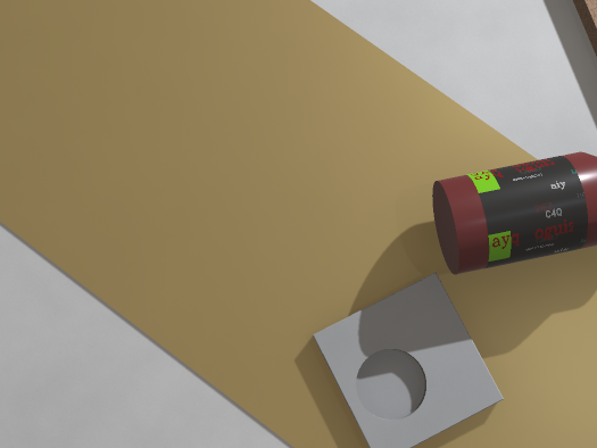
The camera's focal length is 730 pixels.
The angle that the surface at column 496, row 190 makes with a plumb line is 67°.
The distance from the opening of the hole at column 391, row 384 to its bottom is 0.007 m.
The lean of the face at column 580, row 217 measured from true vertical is 61°.
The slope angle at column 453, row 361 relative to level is 0°.
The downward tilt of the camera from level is 78°.
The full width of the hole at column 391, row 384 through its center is 0.036 m.
